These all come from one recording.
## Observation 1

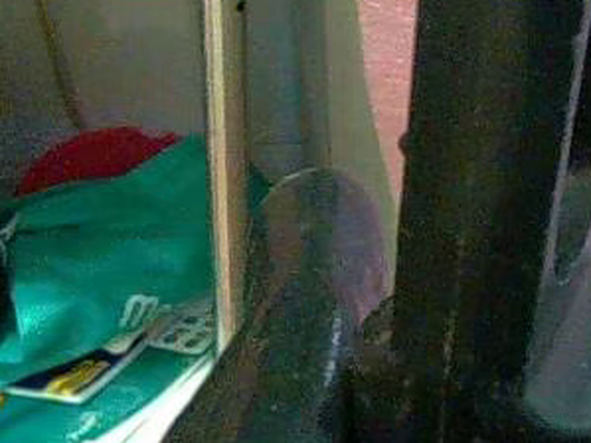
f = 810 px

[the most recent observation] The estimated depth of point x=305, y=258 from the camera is 77 mm.
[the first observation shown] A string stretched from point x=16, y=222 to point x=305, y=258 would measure 577 mm.
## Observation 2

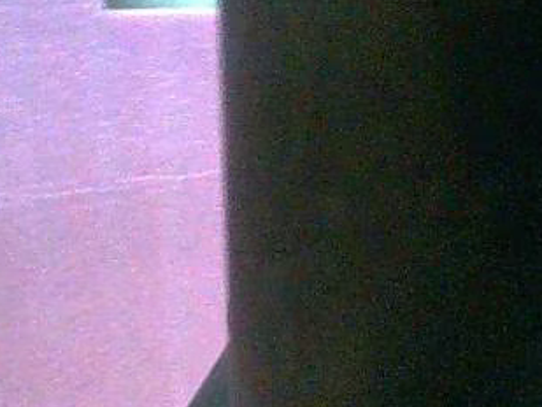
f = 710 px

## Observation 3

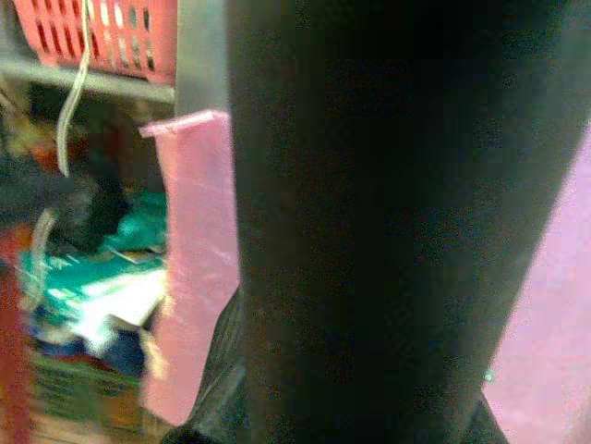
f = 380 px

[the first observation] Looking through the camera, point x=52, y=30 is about 735 mm away.
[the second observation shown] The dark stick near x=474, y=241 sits 48 mm from the camera.
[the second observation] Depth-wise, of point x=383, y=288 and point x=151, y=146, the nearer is point x=383, y=288.
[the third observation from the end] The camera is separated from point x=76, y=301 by 546 mm.
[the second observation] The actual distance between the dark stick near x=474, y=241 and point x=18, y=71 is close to 295 mm.
